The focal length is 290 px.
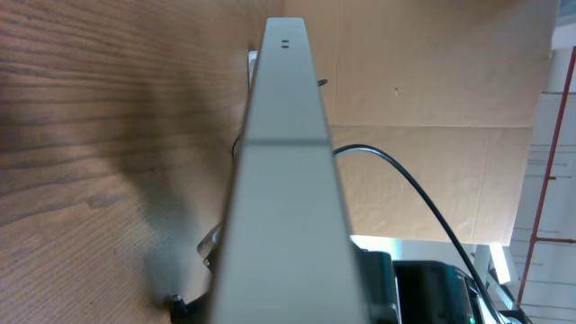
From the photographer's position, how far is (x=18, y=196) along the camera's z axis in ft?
0.49

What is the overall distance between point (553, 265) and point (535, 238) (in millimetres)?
355

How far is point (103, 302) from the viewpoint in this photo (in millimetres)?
209

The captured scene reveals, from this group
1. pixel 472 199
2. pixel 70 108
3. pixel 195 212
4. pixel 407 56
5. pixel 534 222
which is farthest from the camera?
pixel 534 222

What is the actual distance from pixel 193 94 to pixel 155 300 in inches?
12.35

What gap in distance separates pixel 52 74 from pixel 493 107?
1064 mm

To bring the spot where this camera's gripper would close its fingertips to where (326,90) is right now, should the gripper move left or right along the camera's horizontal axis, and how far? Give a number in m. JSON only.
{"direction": "right", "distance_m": 0.117}

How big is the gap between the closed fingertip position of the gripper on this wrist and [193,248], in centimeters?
29.1

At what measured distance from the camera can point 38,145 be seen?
15.9cm

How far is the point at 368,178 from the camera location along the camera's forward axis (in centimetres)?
101.1

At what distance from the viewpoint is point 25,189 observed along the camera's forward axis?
0.15 m

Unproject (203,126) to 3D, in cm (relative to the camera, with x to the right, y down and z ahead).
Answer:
(-11.2, -4.6, 37.5)

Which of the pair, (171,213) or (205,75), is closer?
(171,213)

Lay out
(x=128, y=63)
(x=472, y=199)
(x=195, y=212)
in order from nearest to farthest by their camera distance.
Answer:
(x=128, y=63) < (x=195, y=212) < (x=472, y=199)

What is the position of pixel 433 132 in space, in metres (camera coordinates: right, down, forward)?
(0.463, -0.097, 0.948)

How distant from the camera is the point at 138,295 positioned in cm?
25.0

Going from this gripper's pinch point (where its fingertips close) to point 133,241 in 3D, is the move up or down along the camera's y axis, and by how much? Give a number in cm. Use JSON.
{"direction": "down", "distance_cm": 3.2}

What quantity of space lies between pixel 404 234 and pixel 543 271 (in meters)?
3.08

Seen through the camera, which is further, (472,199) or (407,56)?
(472,199)

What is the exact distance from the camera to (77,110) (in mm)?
184

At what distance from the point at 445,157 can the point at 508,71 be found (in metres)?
0.31

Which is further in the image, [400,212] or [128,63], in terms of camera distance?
[400,212]

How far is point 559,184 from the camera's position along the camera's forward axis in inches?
109.41

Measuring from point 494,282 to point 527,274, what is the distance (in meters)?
0.33

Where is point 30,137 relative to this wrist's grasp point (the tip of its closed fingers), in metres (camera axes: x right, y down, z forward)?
(-0.139, -0.047, 0.060)

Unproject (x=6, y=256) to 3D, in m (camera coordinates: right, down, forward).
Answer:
(-0.143, 0.047, 0.146)

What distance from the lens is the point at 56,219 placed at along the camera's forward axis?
0.17 meters
